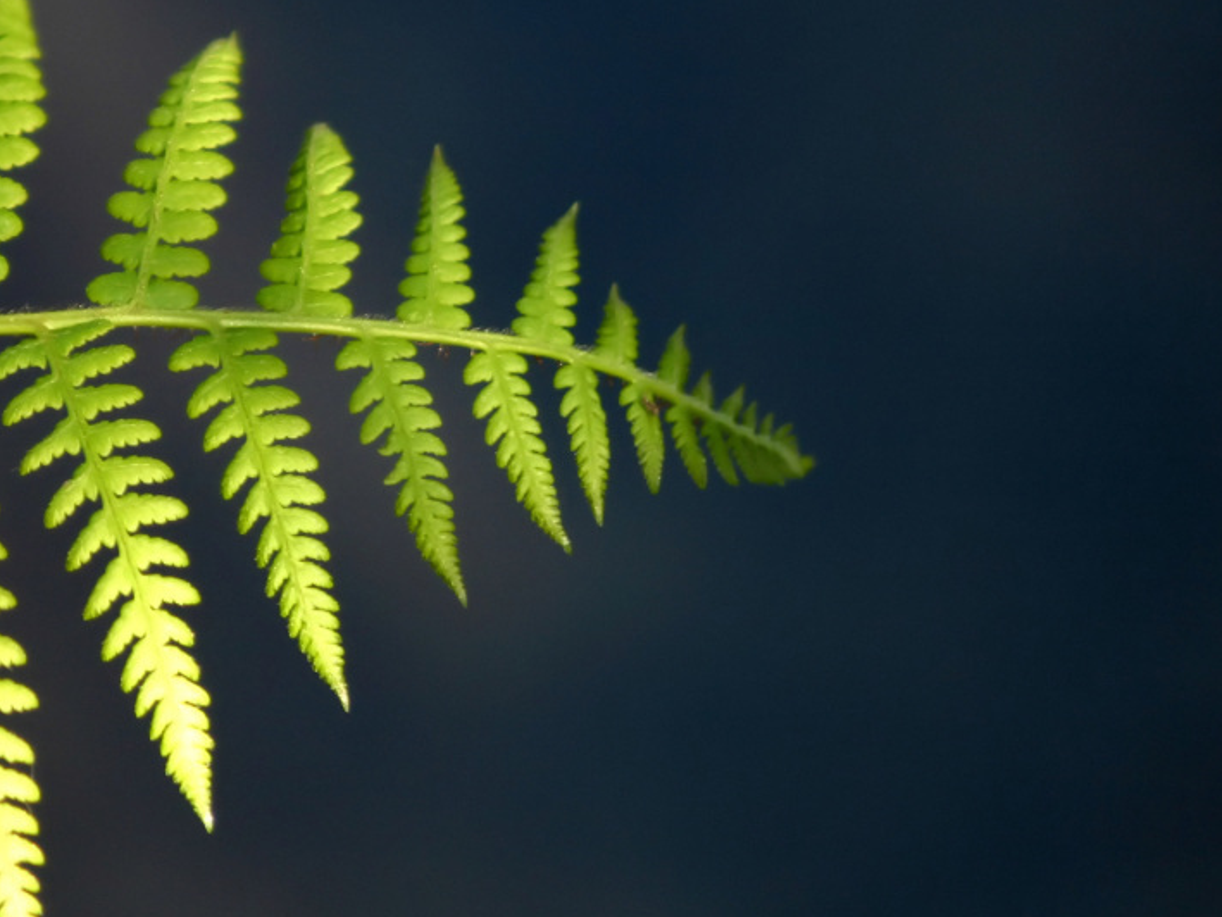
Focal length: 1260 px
Any idea how wide the fern leaflet near (121, 535) is?
Answer: 0.4 inches
What's the camera's distance to the fern leaflet near (121, 535)?
Answer: 4.6 inches
how long the fern leaflet near (121, 535) in real life
Answer: 1.9 inches
